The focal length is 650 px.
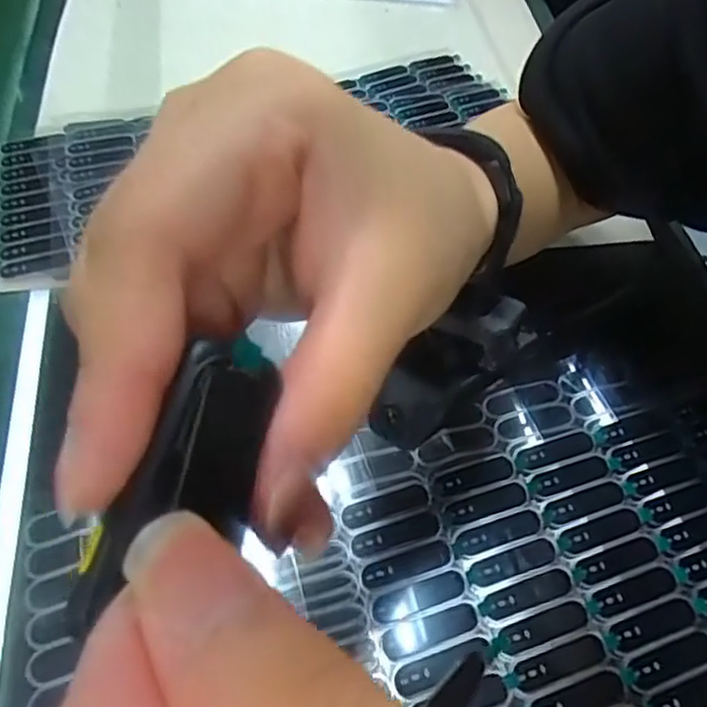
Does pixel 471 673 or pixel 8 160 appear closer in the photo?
pixel 471 673

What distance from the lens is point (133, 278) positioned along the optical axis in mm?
91

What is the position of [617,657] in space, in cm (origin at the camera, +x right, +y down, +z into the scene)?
(10.1, 11.5, 24.7)

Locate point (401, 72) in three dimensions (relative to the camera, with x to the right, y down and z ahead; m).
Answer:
(0.035, -0.204, 0.467)

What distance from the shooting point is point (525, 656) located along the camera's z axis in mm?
247

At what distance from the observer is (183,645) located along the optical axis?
6.7 cm

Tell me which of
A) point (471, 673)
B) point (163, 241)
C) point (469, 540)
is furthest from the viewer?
point (469, 540)

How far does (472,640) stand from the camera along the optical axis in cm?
25.0

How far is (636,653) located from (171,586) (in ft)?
0.774

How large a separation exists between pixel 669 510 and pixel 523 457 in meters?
0.066

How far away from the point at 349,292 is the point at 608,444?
22.6 cm

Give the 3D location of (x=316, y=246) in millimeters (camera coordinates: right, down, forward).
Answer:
(-6, -20, 119)

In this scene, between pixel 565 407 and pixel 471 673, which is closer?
pixel 471 673

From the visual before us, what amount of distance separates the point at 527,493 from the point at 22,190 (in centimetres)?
32.7

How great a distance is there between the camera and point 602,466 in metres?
0.293

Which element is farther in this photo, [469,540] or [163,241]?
[469,540]

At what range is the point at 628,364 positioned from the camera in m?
0.324

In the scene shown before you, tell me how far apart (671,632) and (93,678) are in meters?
0.251

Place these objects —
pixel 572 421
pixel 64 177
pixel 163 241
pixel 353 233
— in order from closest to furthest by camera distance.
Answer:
pixel 163 241
pixel 353 233
pixel 572 421
pixel 64 177

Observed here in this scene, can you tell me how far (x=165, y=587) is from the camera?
70mm

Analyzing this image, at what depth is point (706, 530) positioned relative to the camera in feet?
0.911

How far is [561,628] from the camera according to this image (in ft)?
0.828

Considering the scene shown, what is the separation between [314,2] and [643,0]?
354 millimetres
